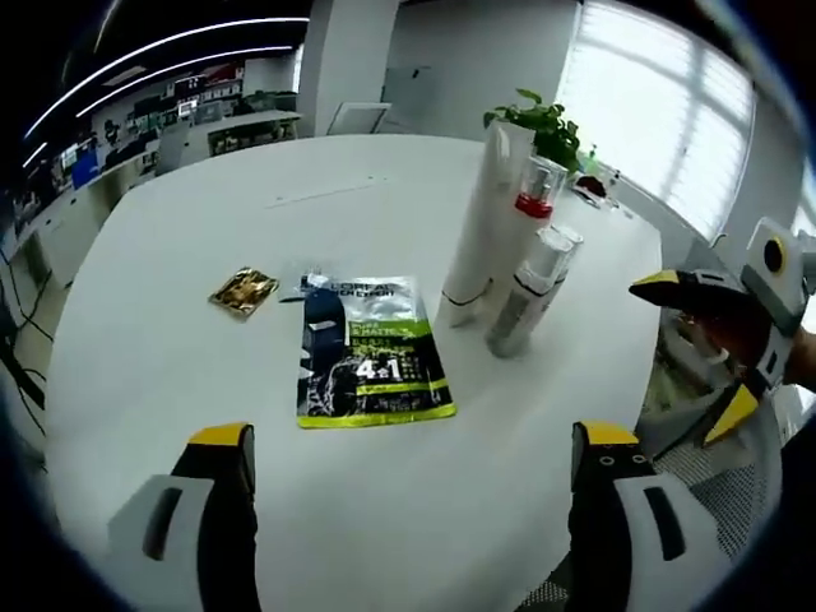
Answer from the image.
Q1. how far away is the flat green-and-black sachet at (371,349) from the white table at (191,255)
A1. 29.7 cm

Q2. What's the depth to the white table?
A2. 27.5 cm

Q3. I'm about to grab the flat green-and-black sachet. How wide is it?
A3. 11.8 cm

